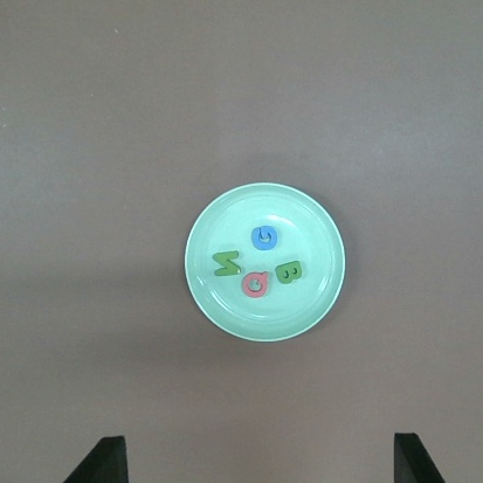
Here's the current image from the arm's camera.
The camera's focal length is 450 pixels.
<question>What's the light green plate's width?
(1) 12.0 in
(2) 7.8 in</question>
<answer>2</answer>
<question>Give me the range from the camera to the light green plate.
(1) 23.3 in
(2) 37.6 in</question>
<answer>1</answer>
